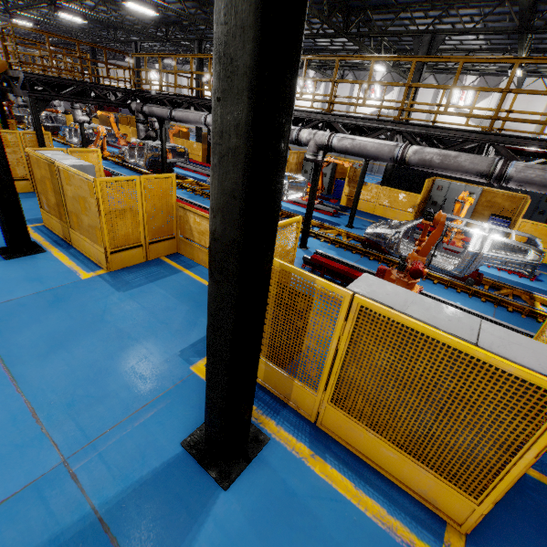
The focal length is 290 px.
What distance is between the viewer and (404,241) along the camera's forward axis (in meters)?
10.7

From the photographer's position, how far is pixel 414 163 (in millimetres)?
6864

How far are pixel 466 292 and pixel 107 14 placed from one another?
99.7ft

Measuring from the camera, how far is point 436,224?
6.86m

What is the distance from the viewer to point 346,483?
3621 millimetres

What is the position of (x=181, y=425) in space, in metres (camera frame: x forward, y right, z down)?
(4.03, -1.26, 2.08)

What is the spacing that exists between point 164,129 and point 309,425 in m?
13.3

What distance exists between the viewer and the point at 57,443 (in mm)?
3633

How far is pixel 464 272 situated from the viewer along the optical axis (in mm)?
8320

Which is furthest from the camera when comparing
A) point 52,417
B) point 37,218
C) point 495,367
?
point 37,218

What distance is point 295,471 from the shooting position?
12.1 ft

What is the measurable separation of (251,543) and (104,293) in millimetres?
5438

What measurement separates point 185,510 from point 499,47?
25.2 metres

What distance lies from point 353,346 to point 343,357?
0.63 ft

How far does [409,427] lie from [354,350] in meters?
1.05

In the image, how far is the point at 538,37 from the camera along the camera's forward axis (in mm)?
14756

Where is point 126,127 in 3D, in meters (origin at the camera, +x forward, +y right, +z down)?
(27.47, -13.75, -13.70)

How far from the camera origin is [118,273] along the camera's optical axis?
726cm

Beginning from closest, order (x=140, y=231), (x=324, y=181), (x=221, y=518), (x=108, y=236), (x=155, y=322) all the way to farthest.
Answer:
(x=221, y=518), (x=155, y=322), (x=108, y=236), (x=140, y=231), (x=324, y=181)

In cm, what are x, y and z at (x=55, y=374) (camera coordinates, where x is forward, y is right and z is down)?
(449, -332, 154)

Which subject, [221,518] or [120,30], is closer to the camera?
[221,518]

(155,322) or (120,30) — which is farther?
(120,30)

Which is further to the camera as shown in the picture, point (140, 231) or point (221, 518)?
point (140, 231)
